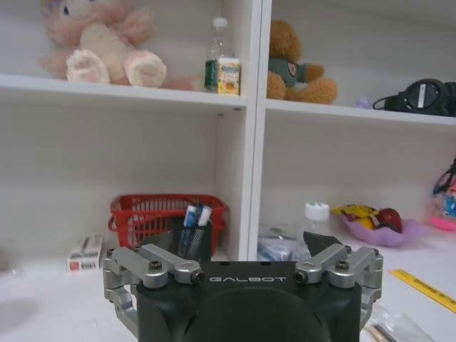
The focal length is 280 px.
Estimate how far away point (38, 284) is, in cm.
48.0
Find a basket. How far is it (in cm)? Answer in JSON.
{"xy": [141, 216], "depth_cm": 56.7}
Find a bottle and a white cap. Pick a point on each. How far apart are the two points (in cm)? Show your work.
Bottle: at (219, 49), depth ~ 59.6 cm
White cap: at (315, 210), depth ~ 38.3 cm
Difference across the image ~ 34.6 cm
Depth difference = 59.6 - 38.3 = 21.3 cm
Distance = sqrt(difference across the image**2 + depth difference**2) = sqrt(34.6**2 + 21.3**2) = 40.6 cm
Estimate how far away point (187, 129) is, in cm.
73.5
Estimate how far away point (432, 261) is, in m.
0.661
